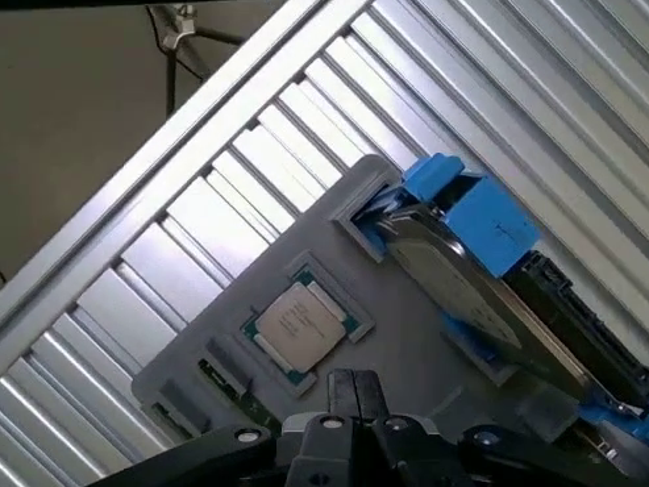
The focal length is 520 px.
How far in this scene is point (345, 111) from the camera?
1.034 ft

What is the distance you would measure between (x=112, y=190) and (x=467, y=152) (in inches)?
8.56

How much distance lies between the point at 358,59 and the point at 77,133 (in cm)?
98.1

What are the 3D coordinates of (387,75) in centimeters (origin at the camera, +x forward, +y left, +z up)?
(31.8, -3.9, 10.3)

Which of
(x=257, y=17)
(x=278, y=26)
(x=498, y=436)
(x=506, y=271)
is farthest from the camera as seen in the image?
(x=257, y=17)

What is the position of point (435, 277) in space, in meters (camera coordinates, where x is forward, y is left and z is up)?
(0.239, -0.051, -0.015)

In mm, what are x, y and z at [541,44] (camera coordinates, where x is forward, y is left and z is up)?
(320, -134, 123)

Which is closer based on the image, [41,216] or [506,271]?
[506,271]

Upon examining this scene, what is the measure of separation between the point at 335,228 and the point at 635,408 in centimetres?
18.0

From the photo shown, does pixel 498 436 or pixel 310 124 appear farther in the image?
pixel 310 124

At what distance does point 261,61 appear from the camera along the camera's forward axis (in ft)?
1.027

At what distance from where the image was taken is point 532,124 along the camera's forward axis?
32.0 centimetres

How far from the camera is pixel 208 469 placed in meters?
0.095

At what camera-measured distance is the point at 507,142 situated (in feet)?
1.049

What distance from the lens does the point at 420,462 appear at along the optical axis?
9.4cm

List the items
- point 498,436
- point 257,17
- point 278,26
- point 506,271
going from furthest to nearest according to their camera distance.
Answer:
point 257,17 → point 278,26 → point 506,271 → point 498,436

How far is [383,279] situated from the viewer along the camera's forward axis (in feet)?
1.013

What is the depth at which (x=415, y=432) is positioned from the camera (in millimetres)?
109

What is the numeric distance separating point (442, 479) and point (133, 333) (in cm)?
26.3

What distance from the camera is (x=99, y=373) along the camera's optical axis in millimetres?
313

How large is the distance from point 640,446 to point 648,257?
0.391ft

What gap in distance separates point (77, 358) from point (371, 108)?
0.777ft

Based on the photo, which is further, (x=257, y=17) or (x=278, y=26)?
(x=257, y=17)
